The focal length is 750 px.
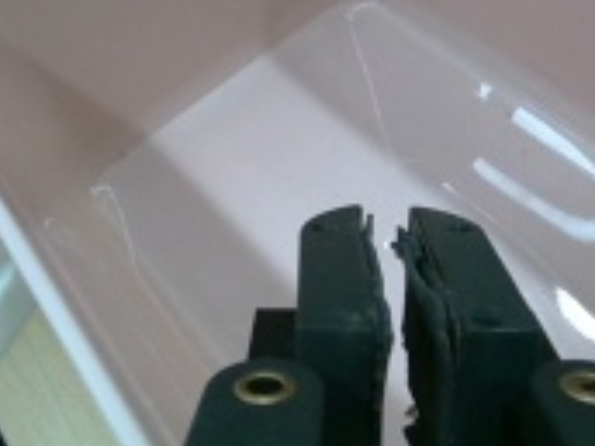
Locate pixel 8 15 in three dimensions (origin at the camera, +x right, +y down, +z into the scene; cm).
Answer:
(-8.8, -6.3, 23.0)

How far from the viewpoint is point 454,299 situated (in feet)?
0.273

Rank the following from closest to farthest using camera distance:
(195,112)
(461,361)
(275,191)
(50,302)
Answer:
1. (461,361)
2. (50,302)
3. (275,191)
4. (195,112)

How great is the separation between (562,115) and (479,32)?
0.154 ft

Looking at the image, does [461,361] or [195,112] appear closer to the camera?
[461,361]

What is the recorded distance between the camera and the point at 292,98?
0.292 metres

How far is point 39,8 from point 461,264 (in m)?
0.190

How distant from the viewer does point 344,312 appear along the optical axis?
0.270 ft

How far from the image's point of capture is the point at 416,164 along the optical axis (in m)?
0.261

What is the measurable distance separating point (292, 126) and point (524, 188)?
8.9 centimetres

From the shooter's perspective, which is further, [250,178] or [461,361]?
[250,178]

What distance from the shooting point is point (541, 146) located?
252 millimetres

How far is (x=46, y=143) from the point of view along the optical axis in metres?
0.267

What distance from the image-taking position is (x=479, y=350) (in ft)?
0.253

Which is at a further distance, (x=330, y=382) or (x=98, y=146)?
(x=98, y=146)

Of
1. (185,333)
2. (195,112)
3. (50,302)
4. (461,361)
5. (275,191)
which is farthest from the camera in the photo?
(195,112)

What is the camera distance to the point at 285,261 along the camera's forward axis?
252 millimetres

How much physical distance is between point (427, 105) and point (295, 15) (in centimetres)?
7.0

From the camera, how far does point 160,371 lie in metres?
0.241

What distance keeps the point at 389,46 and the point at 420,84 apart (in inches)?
0.97

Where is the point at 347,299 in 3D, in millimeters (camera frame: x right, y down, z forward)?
(6, 9, 86)

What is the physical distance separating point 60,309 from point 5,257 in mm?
26

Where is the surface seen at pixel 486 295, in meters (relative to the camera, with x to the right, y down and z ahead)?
(0.021, 0.008, 0.083)
